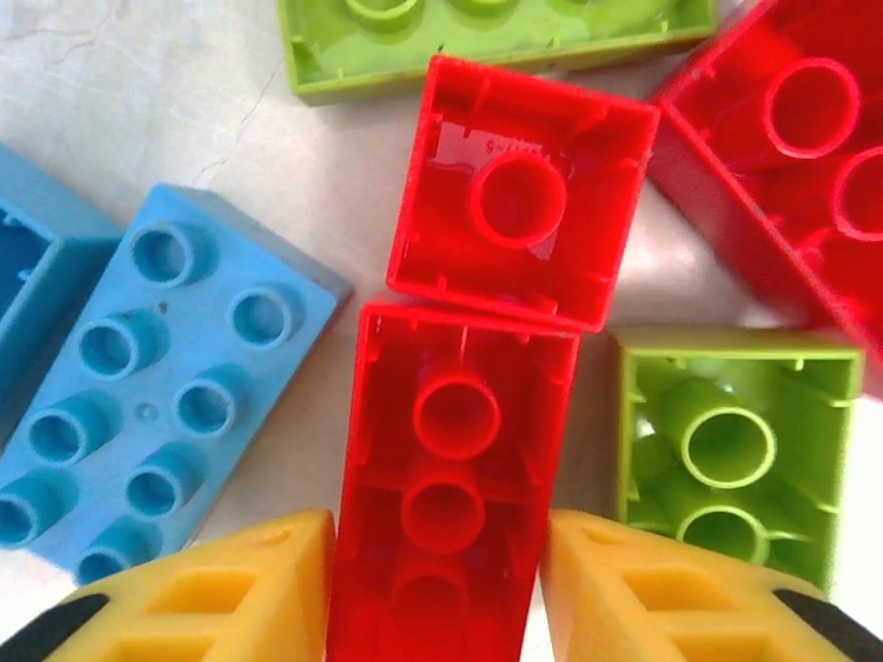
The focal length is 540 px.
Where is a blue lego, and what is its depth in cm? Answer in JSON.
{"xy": [207, 311], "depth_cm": 7.9}
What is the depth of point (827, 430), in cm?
8.0
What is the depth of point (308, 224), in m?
0.096
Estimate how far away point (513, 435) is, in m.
0.084
